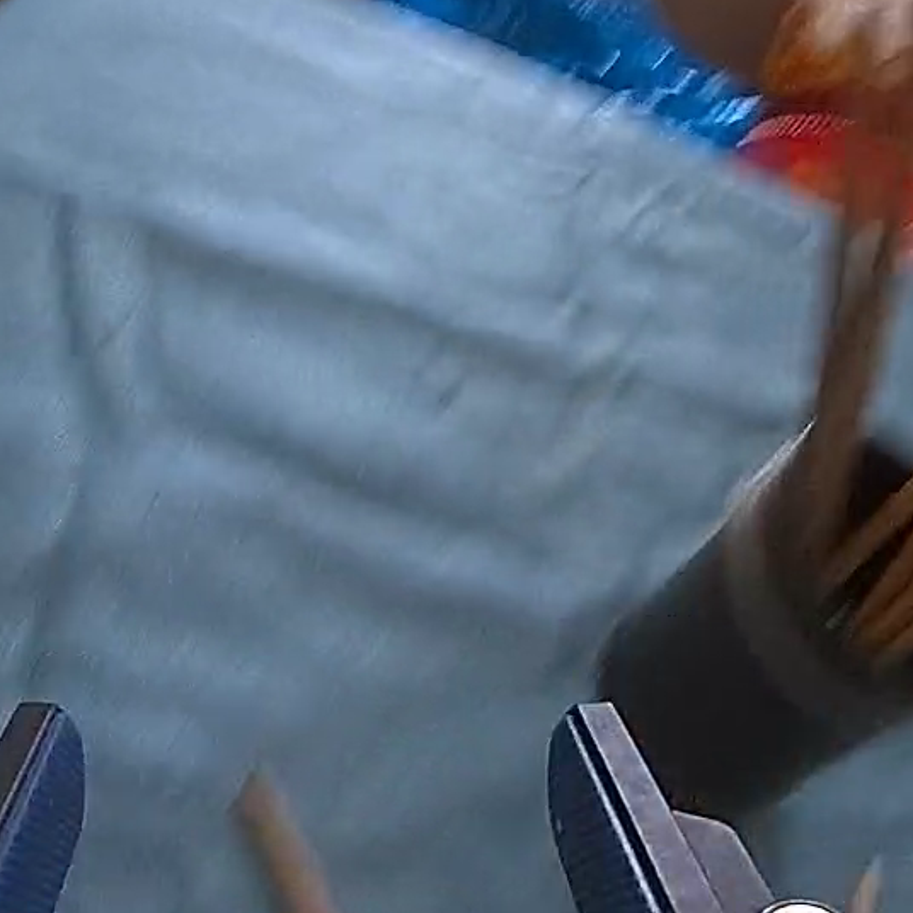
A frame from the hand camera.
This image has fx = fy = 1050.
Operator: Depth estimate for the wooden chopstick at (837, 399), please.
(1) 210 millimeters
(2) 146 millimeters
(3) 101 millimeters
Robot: 1
